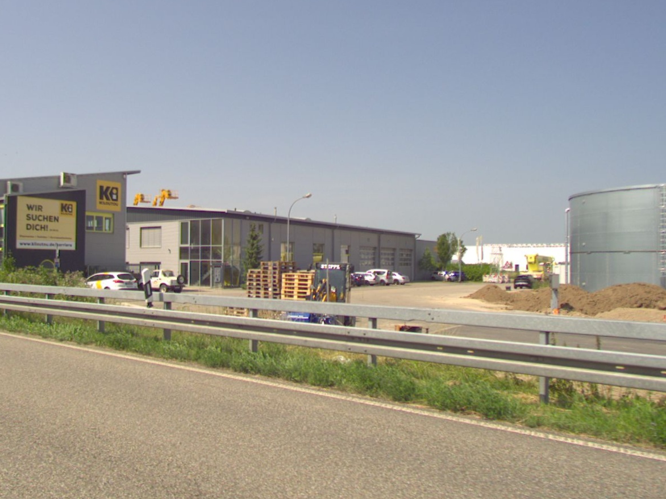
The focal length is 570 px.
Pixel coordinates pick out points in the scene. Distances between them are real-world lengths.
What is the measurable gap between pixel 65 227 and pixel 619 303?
100.0 feet

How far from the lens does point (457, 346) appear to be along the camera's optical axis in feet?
44.5

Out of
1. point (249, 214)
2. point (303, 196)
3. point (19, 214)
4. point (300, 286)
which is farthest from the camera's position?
point (249, 214)

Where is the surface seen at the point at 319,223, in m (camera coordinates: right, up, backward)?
(-1.65, 2.62, -60.47)

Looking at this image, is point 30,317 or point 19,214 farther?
point 19,214

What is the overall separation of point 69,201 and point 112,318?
28104 millimetres

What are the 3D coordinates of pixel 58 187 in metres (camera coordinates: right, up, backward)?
(-17.77, 3.97, -34.74)

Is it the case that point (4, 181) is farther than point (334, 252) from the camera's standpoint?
No

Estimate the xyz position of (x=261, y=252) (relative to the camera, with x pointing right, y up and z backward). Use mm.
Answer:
(-6096, -300, -47600)

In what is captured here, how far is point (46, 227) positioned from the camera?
3264 cm

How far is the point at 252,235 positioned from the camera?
4748 cm

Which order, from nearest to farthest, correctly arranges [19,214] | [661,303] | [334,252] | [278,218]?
[661,303] → [19,214] → [278,218] → [334,252]

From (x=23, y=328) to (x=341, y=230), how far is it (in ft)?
183

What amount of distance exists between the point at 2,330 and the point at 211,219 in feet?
124

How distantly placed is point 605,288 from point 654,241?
3.59m

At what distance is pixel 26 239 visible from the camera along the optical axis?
3156 cm

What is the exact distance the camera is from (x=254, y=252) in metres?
47.3

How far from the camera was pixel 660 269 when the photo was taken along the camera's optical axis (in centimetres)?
3390

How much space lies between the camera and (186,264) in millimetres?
49957

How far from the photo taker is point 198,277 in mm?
52555

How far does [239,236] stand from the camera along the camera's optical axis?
1961 inches

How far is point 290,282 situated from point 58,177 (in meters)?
22.6
